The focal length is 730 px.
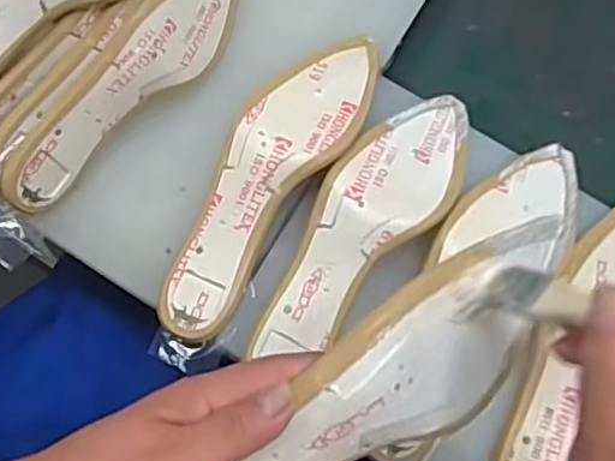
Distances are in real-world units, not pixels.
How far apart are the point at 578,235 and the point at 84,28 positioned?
0.38 m

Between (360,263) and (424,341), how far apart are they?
6.52 inches

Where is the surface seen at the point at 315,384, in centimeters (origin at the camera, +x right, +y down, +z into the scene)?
(0.2, 6.7, 34.1)

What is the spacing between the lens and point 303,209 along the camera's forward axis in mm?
542

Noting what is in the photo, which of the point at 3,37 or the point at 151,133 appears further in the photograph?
the point at 151,133

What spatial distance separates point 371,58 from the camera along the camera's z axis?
569mm

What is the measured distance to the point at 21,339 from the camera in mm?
574

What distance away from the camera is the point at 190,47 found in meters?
0.53

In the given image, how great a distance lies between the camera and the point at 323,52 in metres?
0.57

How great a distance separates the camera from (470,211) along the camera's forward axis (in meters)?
0.54

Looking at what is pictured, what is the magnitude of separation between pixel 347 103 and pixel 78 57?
0.20m

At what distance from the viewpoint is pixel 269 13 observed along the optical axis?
584mm

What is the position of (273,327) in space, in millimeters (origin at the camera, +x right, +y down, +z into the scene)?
(-25, 64, 514)

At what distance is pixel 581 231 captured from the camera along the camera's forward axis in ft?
1.88

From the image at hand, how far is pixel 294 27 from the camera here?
23.05 inches

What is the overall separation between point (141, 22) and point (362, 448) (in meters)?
0.31

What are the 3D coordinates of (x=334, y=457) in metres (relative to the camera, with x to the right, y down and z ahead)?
(0.010, 0.102, 0.357)

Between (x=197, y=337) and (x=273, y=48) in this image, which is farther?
(x=273, y=48)

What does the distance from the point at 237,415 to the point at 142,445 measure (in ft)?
0.14

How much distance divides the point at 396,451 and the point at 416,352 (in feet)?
0.59
